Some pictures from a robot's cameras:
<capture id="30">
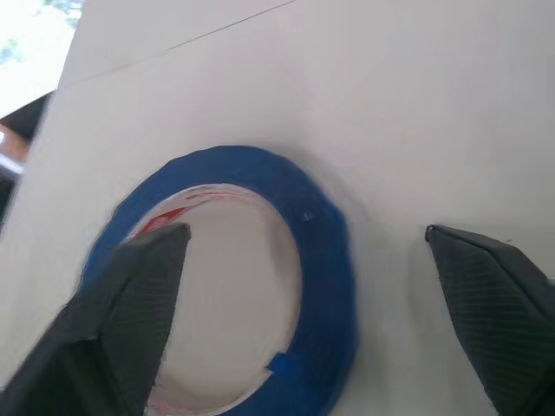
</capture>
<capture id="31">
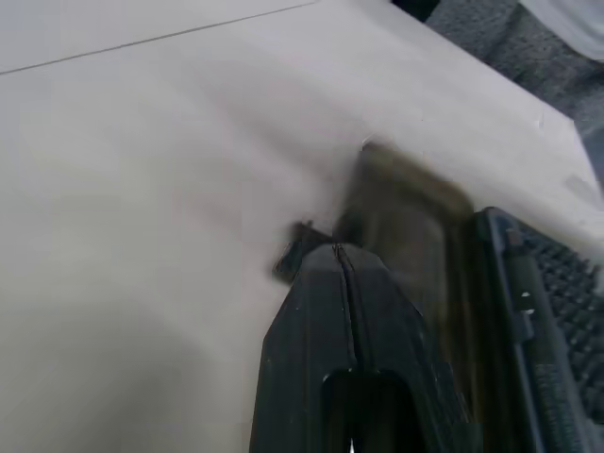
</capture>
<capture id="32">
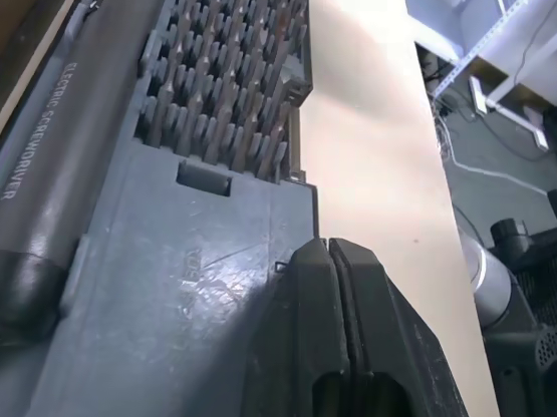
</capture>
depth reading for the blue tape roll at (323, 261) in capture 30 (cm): 10.5
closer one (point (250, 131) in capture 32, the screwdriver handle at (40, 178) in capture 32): screwdriver handle at (40, 178) in capture 32
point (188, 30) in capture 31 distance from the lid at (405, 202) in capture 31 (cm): 19.6
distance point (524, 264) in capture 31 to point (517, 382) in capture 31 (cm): 7.8
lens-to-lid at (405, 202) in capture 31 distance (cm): 22.9
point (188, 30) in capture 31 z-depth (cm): 26.6
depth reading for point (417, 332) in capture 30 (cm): 9.5
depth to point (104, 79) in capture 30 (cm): 22.9
